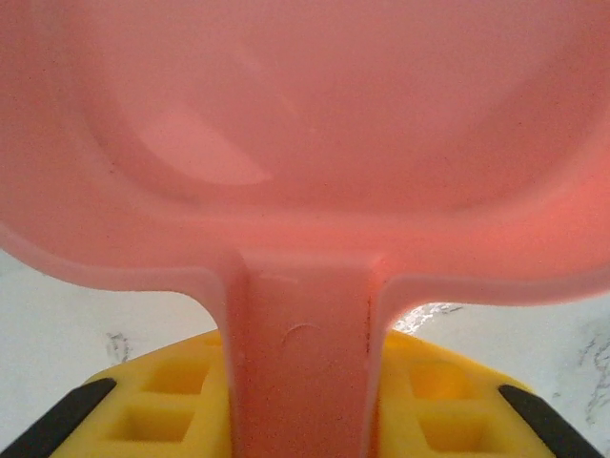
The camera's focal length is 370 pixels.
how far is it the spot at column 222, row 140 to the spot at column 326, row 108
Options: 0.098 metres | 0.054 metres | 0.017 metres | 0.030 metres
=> 0.030 metres
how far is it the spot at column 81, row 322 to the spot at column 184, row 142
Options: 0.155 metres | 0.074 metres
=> 0.074 metres
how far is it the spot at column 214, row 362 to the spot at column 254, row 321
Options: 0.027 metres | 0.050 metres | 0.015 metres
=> 0.015 metres
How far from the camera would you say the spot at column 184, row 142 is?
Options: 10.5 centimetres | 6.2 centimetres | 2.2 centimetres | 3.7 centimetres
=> 10.5 centimetres
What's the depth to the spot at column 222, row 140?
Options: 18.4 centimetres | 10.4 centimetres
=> 10.4 centimetres
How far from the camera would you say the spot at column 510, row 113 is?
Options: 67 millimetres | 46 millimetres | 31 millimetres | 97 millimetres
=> 97 millimetres
